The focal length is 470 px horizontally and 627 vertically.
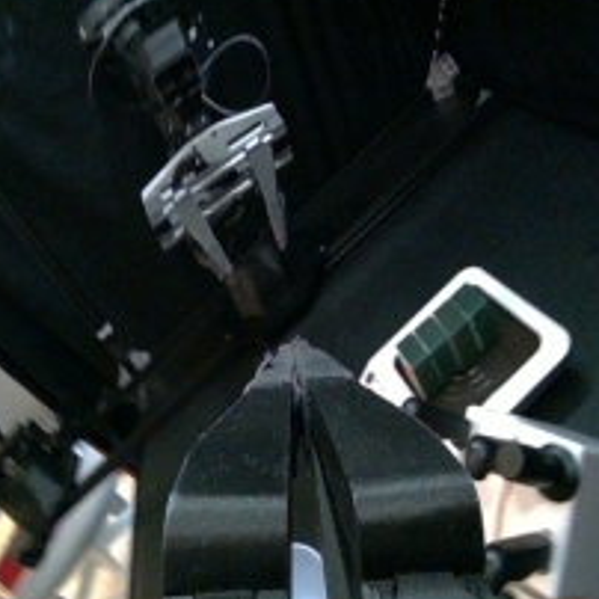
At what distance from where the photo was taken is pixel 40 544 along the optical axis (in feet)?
2.572

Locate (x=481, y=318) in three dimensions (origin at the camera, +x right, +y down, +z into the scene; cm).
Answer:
(17.3, 1.4, 45.2)

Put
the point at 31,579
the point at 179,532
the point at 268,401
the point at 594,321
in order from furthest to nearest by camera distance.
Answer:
1. the point at 31,579
2. the point at 594,321
3. the point at 268,401
4. the point at 179,532

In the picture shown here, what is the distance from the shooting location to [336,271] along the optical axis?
756mm

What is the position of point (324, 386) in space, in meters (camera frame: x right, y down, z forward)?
(0.006, 0.016, 0.111)

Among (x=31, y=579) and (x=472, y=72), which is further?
(x=31, y=579)

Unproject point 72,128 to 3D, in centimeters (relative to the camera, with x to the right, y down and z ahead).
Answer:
(-39.2, -22.1, 78.6)

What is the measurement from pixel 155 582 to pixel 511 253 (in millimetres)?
521

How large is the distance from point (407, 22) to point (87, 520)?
44.28 inches

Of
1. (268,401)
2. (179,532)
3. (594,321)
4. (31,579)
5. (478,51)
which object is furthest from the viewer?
(31,579)

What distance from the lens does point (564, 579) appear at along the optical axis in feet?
0.833

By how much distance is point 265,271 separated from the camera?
70.4 cm

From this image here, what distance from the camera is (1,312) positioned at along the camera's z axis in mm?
885

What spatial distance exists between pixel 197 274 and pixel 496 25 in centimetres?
59.3

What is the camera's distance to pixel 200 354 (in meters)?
0.834

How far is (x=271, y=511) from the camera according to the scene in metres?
0.073

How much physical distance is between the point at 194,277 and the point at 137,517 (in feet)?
1.209

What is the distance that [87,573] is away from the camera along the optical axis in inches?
60.81

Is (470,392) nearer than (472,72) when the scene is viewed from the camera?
Yes

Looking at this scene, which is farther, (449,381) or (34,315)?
(34,315)

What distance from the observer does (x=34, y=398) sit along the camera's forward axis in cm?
99.1

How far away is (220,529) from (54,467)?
869 mm

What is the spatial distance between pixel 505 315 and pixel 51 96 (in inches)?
29.08
